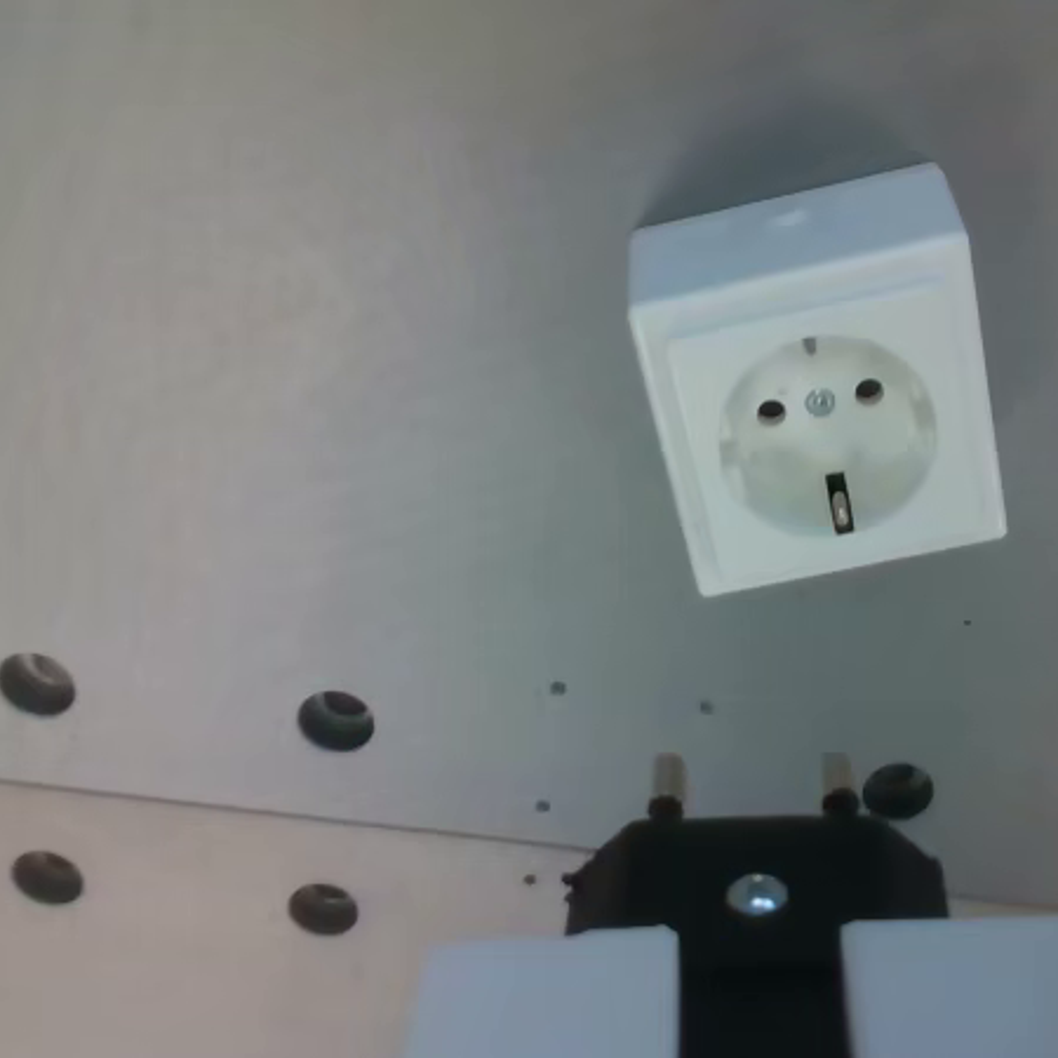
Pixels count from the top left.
object width the white socket at (805,327) (cm): 6.0
the grey metal plate at (309,424) depth (from camera) (cm): 31.2
